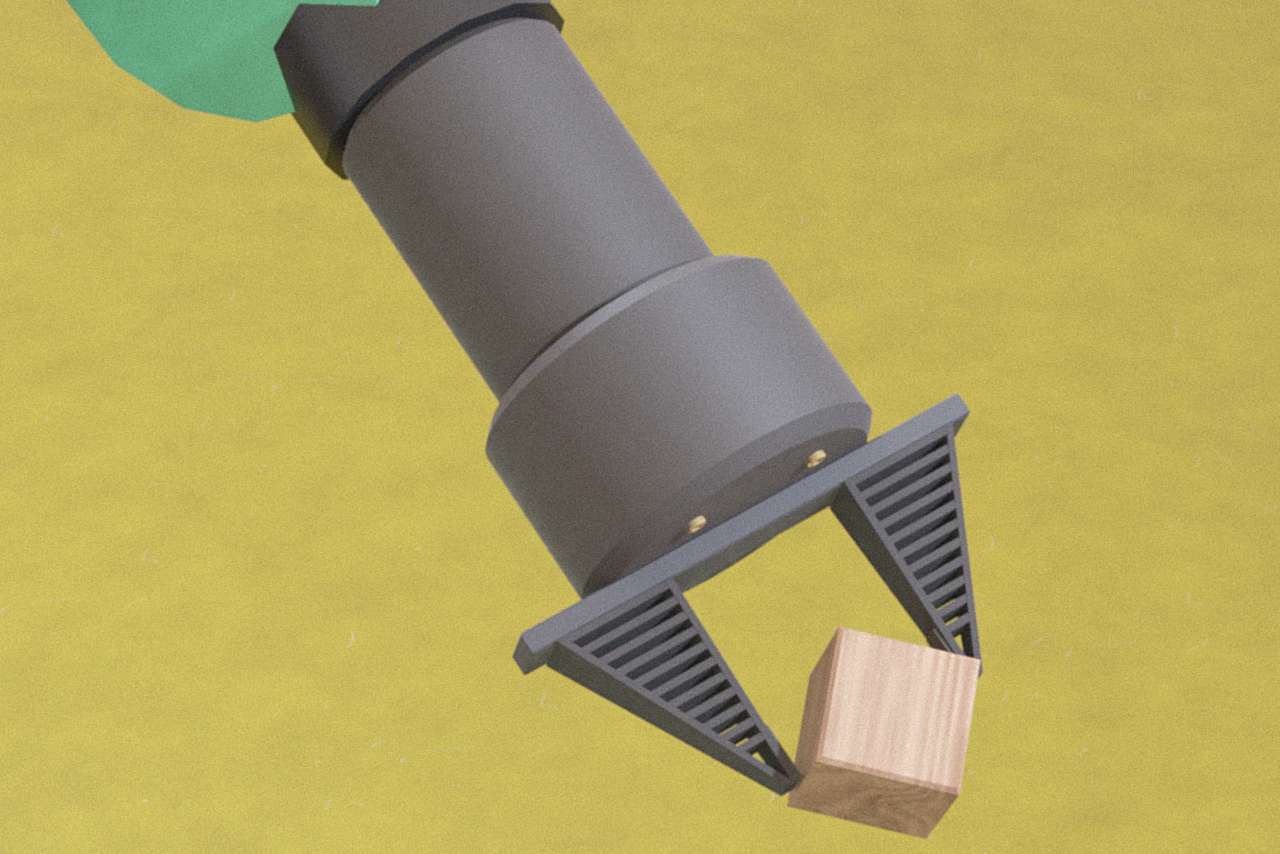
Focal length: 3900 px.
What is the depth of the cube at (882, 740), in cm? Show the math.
Actual span ≈ 4.5 cm
Edge pixels: (863, 824), (906, 643)
Span in the image = √((906 - 863)² + (824 - 643)²) = 186 px
Distance = focal length · actual span / span in the image = 3900 · 4.5 / 186 = 94.4 cm
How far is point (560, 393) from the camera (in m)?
0.89
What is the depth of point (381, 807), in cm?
282.1
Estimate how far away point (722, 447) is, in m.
0.88
